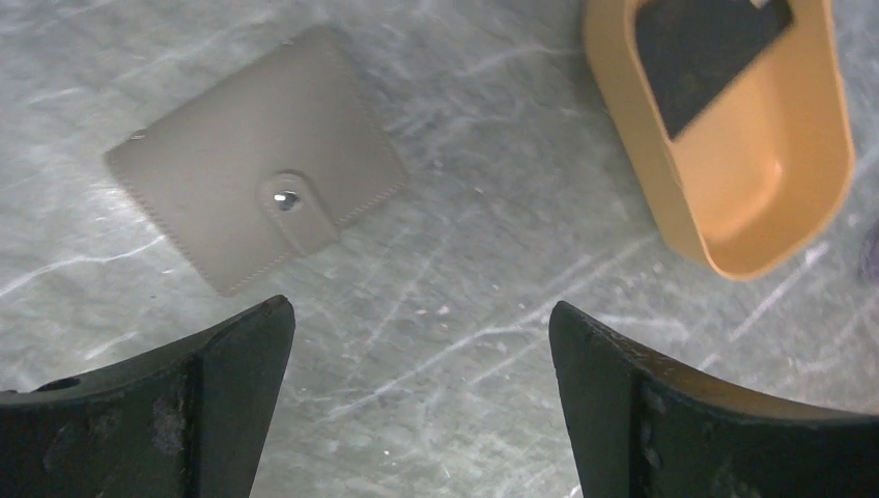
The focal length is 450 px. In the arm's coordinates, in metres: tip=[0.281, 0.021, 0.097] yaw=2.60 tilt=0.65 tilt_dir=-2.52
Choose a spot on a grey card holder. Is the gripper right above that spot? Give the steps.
Grey card holder: pixel (257, 170)
Where the gripper would land: (377, 233)
Gap right in the image ≈ -0.054 m
Gap up in the image ≈ 0.036 m
Image right, in the arm's axes = (cos(yaw), sin(yaw)) = (cos(2.60), sin(2.60)) = (-0.857, 0.516)
Image up, in the arm's axes = (-sin(yaw), cos(yaw)) = (-0.516, -0.857)
Move = gap right × image right + gap up × image up = -0.054 × (-0.857, 0.516) + 0.036 × (-0.516, -0.857) = (0.028, -0.059) m
Goal = tip + move = (0.281, 0.021) + (0.028, -0.059) = (0.309, -0.038) m
Length of the move = √(0.028² + (-0.059)²) = 0.065 m
Lined up (within 0.02 m)? 0.065 ≥ 0.02, so no
